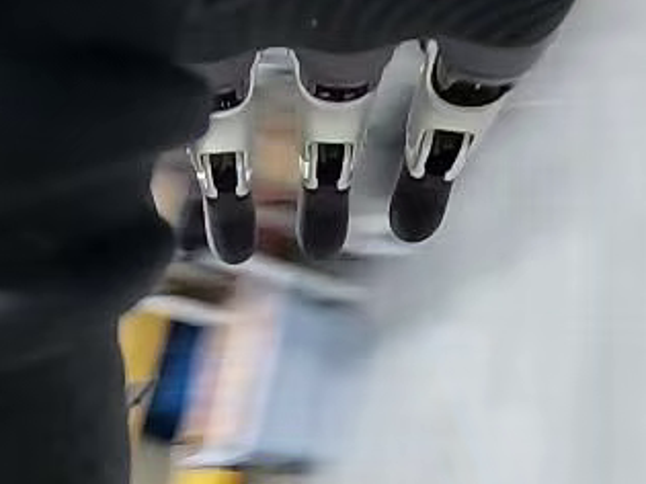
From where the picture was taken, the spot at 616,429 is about 930 millimetres away.
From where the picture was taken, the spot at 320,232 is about 200 millimetres away.
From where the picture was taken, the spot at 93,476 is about 58 millimetres away.
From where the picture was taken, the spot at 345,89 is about 145 millimetres away.
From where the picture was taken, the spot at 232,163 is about 163 millimetres away.
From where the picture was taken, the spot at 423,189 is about 177 millimetres away.
